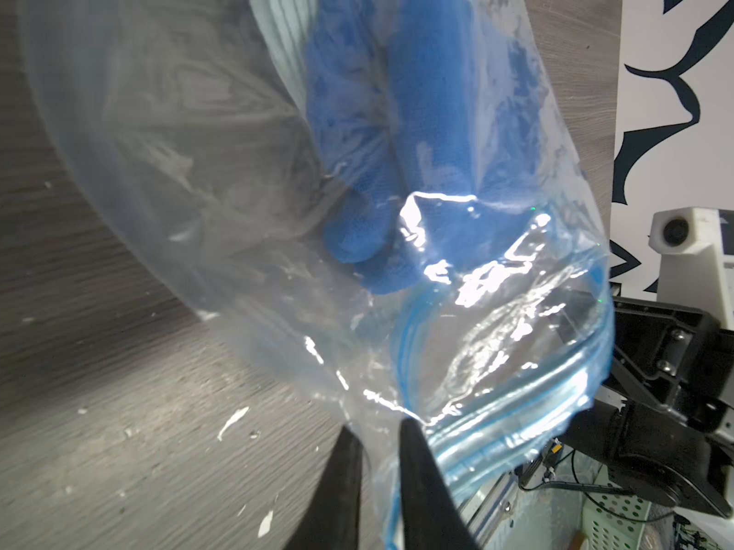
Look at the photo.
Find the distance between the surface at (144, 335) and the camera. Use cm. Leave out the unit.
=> 11.9
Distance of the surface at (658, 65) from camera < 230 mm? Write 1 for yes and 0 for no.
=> 0
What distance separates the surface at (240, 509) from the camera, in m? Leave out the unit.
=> 0.152
